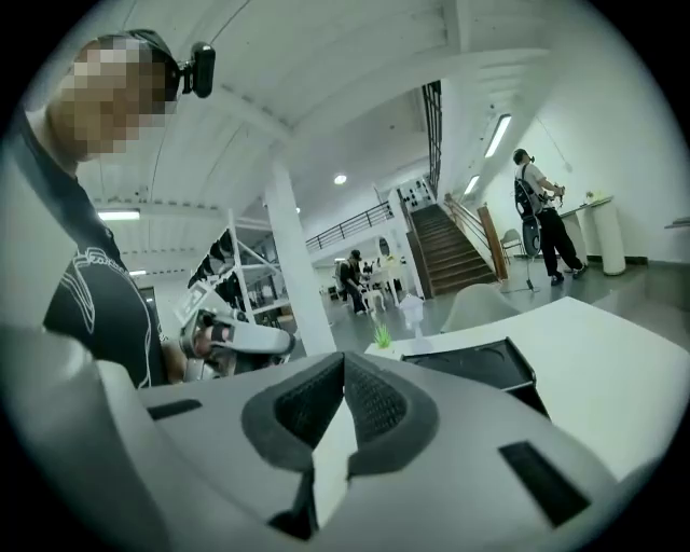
Say which is nearer to the lens: the spot at pixel (205, 221) or the spot at pixel (208, 319).
The spot at pixel (208, 319).
how far away is the spot at pixel (431, 145) from the spot at pixel (275, 212)
~442 centimetres.
Need depth of the spot at pixel (467, 175) from the camera.
~338 centimetres.
Is the spot at pixel (275, 212) less than 100 centimetres from the camera?
Nope.
Camera distance of the spot at pixel (463, 156)?
~255 centimetres.
Hey, which is nearer the camera, the spot at pixel (431, 145) or the spot at pixel (225, 161)?
The spot at pixel (225, 161).
